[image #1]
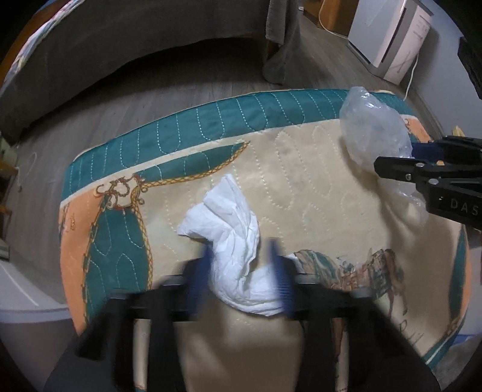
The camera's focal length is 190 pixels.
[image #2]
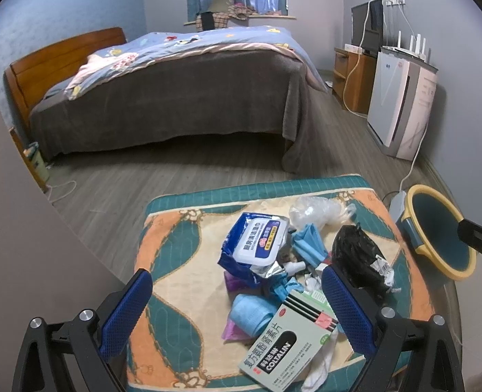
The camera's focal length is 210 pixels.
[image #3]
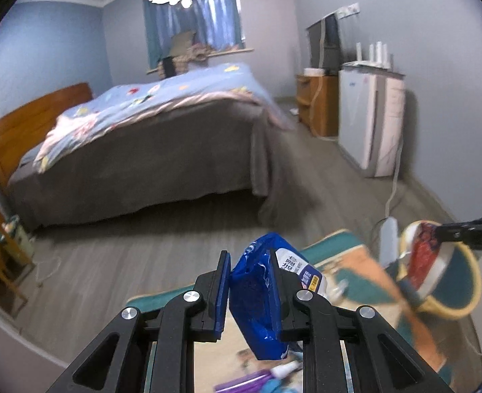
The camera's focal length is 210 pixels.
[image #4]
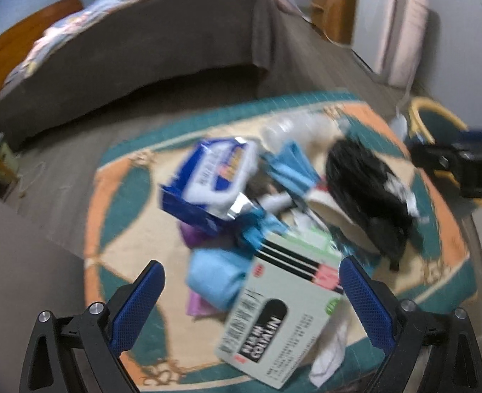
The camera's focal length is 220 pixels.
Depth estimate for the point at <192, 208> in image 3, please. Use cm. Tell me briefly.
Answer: Maybe 98.1cm.
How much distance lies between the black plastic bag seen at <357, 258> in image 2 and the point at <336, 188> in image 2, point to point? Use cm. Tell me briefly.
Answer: roughly 22.1cm
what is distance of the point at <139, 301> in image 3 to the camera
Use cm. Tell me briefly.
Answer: About 34.6cm from the camera.
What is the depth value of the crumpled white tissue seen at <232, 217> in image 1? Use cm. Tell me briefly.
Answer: The depth is 12.7cm.
